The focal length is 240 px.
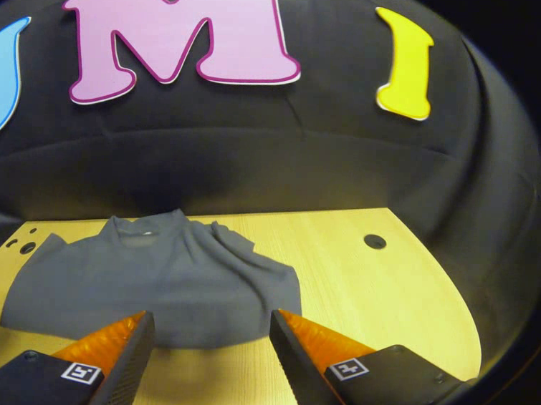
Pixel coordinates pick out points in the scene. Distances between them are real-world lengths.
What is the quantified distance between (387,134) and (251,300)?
45.3cm

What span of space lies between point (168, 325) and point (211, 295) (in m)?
0.08

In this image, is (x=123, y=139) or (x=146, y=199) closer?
(x=123, y=139)

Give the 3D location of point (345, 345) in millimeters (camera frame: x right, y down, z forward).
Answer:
(46, 81, 95)

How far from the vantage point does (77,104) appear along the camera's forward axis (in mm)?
239

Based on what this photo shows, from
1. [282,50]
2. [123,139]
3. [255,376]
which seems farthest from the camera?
[123,139]

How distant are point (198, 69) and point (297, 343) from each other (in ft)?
1.20

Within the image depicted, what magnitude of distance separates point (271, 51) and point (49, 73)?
1.158 feet

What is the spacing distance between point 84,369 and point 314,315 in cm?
31.4

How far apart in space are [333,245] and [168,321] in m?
0.35

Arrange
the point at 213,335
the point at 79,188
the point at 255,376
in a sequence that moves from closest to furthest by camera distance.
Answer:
the point at 255,376 < the point at 213,335 < the point at 79,188

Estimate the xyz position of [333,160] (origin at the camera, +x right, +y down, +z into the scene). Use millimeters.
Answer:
(134, -97, 459)

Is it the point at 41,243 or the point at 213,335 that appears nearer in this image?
the point at 213,335

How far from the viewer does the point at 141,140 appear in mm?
329

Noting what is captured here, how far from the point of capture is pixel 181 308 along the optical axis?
27.2cm

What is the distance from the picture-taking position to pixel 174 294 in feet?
0.96

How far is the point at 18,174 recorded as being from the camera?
271 mm

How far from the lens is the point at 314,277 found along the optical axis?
373mm

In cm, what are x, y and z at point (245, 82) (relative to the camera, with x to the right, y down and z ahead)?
(-2.4, -20.5, 30.5)

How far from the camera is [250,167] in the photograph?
16.92 inches

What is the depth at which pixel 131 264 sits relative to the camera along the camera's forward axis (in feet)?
1.11

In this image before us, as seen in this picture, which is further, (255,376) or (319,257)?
(319,257)

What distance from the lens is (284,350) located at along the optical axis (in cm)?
10.6
